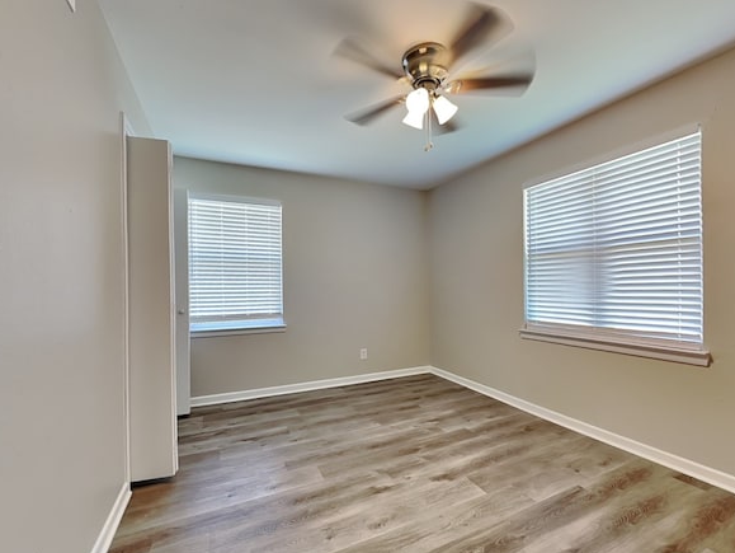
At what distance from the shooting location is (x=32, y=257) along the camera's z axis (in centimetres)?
104

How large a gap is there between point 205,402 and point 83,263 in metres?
2.46

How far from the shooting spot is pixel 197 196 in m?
3.47

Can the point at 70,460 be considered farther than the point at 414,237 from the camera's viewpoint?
No

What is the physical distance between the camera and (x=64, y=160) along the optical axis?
4.07 feet

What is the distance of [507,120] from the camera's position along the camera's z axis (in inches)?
101

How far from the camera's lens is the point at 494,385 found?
344 cm

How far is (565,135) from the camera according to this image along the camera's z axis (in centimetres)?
272

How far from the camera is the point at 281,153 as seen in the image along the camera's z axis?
324 centimetres

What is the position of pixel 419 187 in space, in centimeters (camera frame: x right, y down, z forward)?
(68, -114, 440)

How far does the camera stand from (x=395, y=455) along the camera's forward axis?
2320 mm

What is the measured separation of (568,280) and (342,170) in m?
2.47

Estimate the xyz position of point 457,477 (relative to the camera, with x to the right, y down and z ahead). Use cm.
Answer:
(55, 123, 203)

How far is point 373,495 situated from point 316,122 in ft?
8.32

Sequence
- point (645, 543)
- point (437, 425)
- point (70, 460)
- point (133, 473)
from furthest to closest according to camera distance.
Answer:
point (437, 425) > point (133, 473) > point (645, 543) > point (70, 460)

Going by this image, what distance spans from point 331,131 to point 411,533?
8.88ft

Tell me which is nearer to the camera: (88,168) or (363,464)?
(88,168)

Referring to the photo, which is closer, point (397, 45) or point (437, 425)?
point (397, 45)

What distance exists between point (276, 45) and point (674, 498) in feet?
10.5

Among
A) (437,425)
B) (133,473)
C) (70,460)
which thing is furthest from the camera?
(437,425)

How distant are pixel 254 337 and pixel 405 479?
2.20m

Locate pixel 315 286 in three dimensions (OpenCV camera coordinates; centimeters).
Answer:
(-58, 12, 390)

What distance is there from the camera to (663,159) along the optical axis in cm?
213
